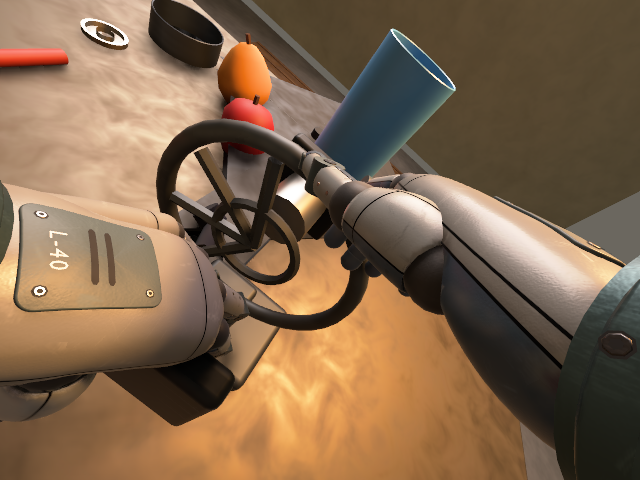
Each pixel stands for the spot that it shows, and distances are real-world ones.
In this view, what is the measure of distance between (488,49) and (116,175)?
144.92 inches

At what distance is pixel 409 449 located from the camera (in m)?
0.406

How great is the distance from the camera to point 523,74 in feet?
9.344

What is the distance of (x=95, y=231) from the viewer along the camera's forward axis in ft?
0.312

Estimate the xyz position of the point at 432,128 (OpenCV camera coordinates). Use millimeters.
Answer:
(1391, -1378, 3442)

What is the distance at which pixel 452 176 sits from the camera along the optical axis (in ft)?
11.983

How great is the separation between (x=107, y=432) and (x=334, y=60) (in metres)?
4.032

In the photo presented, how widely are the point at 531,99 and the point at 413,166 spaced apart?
1318mm

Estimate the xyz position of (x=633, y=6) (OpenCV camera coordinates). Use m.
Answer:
(2.645, -1.970, 2.349)

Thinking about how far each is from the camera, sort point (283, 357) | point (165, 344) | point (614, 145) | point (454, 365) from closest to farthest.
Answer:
point (165, 344) < point (283, 357) < point (454, 365) < point (614, 145)

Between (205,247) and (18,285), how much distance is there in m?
0.221

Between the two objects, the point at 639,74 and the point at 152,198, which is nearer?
the point at 152,198

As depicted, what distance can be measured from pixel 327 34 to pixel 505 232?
161.48 inches

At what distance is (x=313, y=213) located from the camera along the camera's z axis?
29.2 cm

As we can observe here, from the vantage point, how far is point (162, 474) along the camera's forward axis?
0.845ft

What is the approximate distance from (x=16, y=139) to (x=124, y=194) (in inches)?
5.15

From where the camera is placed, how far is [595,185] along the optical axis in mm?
3107

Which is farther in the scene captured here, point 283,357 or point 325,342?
point 325,342

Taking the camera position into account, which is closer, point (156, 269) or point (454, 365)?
point (156, 269)

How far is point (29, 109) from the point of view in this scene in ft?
1.235

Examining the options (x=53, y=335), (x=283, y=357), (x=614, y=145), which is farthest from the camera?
(x=614, y=145)

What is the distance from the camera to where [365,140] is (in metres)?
0.379

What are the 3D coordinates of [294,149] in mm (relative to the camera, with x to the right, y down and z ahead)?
(-17, -59, 181)
